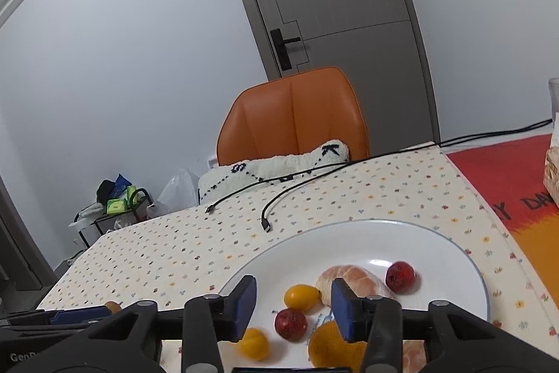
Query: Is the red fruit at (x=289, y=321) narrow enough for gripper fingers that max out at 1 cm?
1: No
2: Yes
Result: 1
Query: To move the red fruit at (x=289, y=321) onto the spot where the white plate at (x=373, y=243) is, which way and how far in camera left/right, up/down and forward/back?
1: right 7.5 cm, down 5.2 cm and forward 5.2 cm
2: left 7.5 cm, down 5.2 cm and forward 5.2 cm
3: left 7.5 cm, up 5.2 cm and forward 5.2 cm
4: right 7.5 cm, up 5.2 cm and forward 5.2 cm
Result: 4
